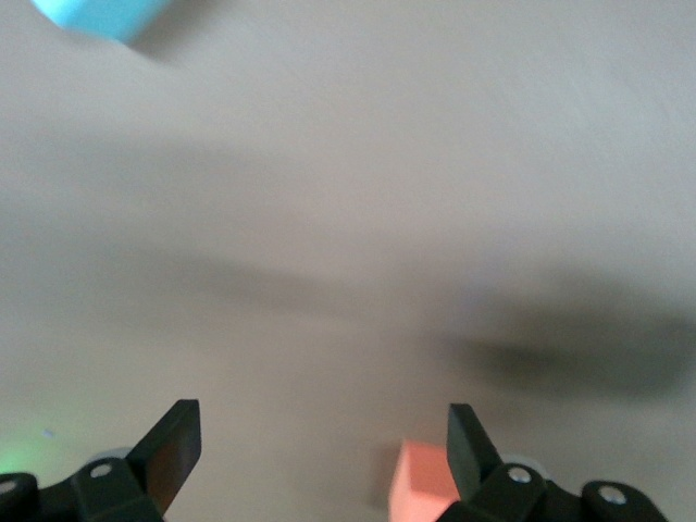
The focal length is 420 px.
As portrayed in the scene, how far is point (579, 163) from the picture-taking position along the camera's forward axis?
0.884 ft

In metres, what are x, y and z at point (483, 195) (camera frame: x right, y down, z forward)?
(0.088, -0.047, 0.281)

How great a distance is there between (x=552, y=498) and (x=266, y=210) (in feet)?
0.80

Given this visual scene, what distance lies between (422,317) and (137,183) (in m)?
0.23

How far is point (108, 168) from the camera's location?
0.30m

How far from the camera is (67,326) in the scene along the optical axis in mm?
346

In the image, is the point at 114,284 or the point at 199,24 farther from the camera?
the point at 114,284

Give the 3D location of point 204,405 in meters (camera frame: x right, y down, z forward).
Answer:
(-0.125, 0.119, 0.358)

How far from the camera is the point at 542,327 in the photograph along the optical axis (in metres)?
0.31

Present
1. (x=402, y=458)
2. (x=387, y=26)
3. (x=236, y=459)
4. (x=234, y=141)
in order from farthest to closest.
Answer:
1. (x=236, y=459)
2. (x=402, y=458)
3. (x=234, y=141)
4. (x=387, y=26)

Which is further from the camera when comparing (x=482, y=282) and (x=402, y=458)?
(x=402, y=458)

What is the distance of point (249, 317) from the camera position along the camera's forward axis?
0.33 m

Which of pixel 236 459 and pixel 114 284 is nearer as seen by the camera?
pixel 114 284

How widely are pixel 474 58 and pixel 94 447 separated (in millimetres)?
449

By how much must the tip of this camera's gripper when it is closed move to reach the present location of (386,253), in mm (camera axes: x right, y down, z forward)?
(35, -71, 136)

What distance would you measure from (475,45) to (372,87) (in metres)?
0.07

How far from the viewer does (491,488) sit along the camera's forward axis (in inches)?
3.94

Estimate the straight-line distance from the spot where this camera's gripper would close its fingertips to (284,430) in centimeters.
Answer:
21.4

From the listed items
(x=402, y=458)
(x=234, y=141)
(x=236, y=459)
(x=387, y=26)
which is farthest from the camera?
(x=236, y=459)

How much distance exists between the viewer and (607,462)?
340 millimetres

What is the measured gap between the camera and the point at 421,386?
0.33 meters

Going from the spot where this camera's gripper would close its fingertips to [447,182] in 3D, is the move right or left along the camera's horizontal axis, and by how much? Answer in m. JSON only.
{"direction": "right", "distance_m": 0.074}

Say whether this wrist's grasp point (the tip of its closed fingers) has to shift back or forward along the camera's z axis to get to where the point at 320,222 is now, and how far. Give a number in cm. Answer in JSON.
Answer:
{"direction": "forward", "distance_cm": 13.4}

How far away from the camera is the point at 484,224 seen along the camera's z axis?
287mm

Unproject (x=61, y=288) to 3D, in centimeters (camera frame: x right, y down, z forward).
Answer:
(-23.3, 1.9, 33.5)

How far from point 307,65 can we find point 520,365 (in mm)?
261

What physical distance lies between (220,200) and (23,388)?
0.26 metres
